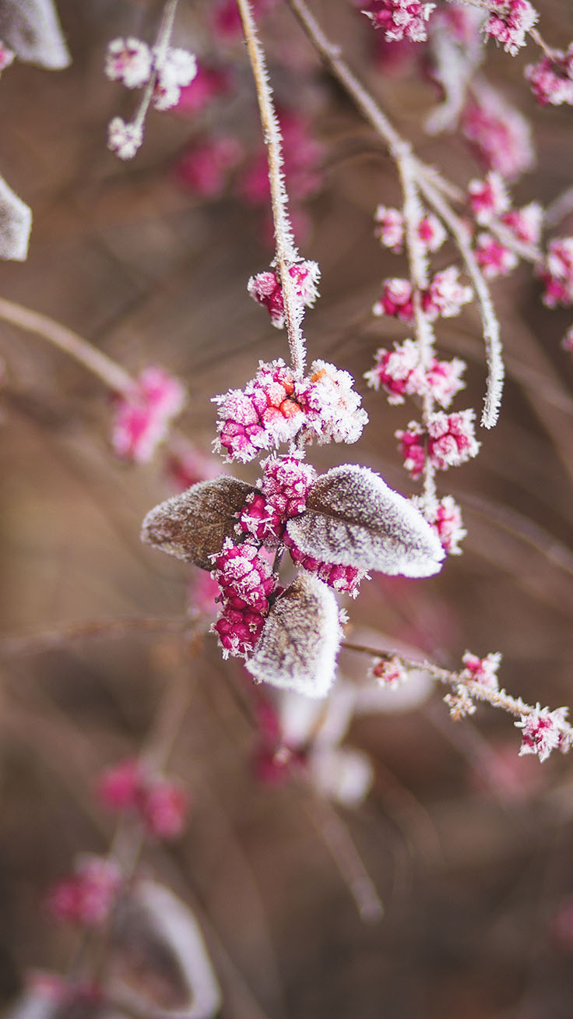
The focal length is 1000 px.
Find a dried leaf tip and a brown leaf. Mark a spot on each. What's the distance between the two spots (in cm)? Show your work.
Dried leaf tip: at (299, 640), depth ≈ 16.3 cm
Brown leaf: at (364, 525), depth ≈ 16.7 cm
Gap in the image plane ≈ 2.2 cm
Depth gap = 16.7 − 16.3 = 0.4 cm
Distance = √(gap in the image plane² + depth gap²) = √(2.2² + 0.4²) = 2.2 cm
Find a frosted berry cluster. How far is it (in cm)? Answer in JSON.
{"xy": [287, 410], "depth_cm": 16.9}
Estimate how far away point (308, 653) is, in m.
0.16
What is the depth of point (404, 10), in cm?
19.0
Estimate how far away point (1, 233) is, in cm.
18.5
